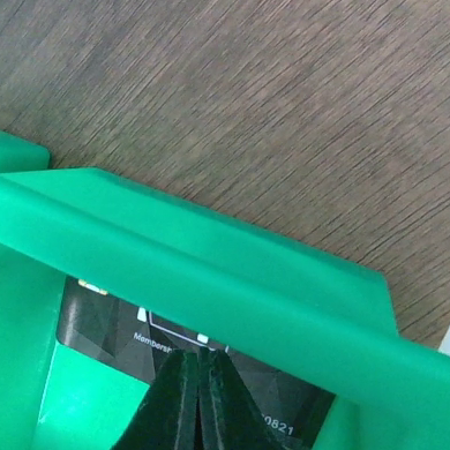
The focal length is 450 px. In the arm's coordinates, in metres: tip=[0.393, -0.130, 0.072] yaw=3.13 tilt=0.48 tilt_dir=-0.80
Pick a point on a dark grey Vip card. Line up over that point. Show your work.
Dark grey Vip card: at (109, 329)
Going straight down, the gripper lands at: (257, 304)
Error right in the image ≈ -0.045 m
Error up in the image ≈ -0.009 m
Image right, in the arm's axes = (cos(yaw), sin(yaw)) = (cos(3.13), sin(3.13)) = (-1.000, 0.012)
Image up, in the arm's axes = (-sin(yaw), cos(yaw)) = (-0.012, -1.000)
Move = error right * image right + error up * image up = -0.045 * (-1.000, 0.012) + (-0.009) * (-0.012, -1.000) = (0.045, 0.008) m
Goal = tip + move = (0.393, -0.130) + (0.045, 0.008) = (0.438, -0.122) m
Length of the move = sqrt(0.045^2 + 0.008^2) = 0.046 m
Already lined up (within 0.02 m)? 0.046 >= 0.02, so no
